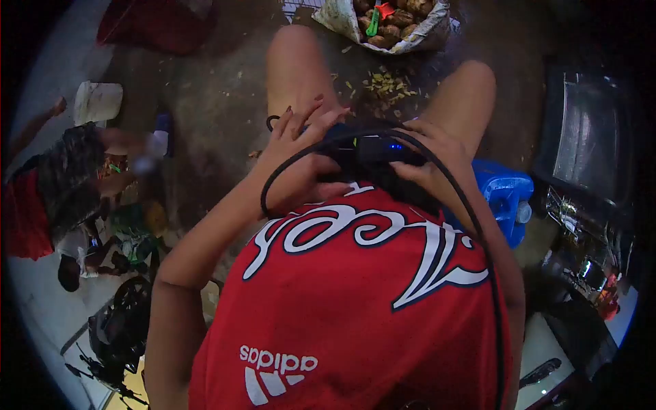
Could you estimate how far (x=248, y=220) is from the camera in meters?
0.232

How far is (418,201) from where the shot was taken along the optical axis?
0.935 feet

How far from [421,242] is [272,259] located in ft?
0.381

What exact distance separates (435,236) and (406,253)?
0.038 metres

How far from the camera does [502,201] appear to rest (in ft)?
1.630

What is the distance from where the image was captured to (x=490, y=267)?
0.450 feet

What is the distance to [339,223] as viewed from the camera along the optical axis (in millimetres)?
169

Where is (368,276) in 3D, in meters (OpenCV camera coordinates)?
(0.028, 0.048, 0.133)

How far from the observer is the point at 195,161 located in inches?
35.85

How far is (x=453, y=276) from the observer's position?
0.437 feet

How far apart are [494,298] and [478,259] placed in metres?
0.039

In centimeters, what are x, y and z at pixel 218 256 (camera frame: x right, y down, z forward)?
(-13.0, 6.4, 22.4)

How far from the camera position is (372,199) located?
0.735 feet

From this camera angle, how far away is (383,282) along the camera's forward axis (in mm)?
132

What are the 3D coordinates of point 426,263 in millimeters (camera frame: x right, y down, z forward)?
(75, 45, 142)
